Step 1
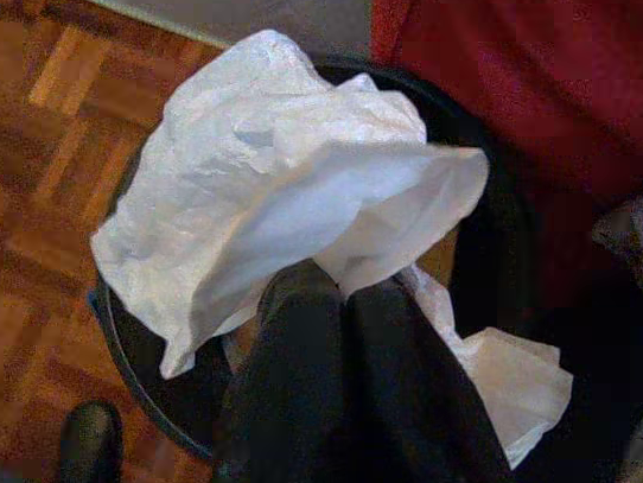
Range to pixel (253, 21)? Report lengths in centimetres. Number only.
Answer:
55.5
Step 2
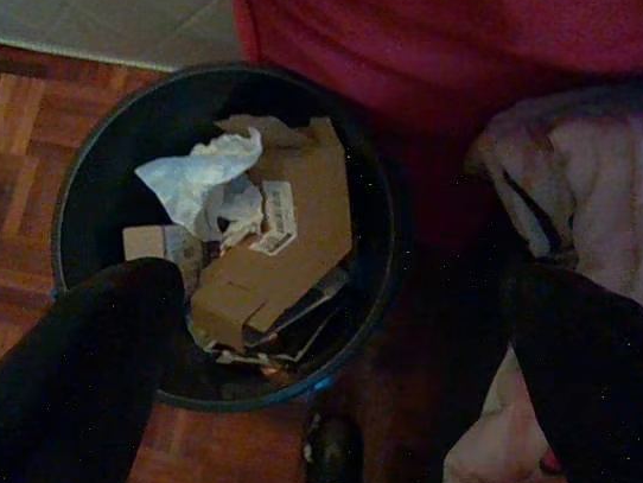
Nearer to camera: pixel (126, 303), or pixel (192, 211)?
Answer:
pixel (126, 303)
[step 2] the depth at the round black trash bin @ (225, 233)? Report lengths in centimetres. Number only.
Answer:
54.5
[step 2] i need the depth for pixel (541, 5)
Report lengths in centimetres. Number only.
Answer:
20.6
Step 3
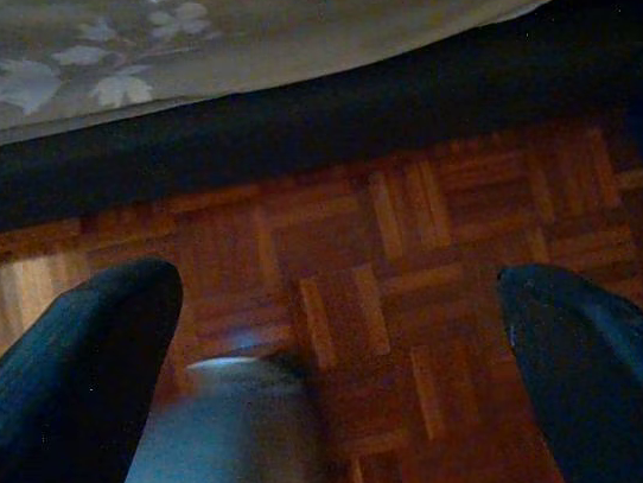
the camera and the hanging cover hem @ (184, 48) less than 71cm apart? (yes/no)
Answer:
yes
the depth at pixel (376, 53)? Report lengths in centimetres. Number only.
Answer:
42.1
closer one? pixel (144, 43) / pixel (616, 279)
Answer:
pixel (144, 43)
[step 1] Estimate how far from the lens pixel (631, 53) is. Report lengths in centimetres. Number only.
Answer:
19.3
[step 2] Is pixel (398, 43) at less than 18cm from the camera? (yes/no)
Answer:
no
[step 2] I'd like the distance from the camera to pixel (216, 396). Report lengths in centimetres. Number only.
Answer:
38.4
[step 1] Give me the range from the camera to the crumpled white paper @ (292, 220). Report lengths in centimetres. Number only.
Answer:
8.1
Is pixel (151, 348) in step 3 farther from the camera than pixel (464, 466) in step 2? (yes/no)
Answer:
no
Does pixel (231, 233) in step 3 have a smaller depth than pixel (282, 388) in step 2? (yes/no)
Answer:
no
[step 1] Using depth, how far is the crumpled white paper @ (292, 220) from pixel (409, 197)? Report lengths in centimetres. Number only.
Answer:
2.0
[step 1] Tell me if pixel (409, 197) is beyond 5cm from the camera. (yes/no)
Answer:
yes
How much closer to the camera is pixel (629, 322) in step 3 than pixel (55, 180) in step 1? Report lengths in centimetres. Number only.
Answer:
55.8
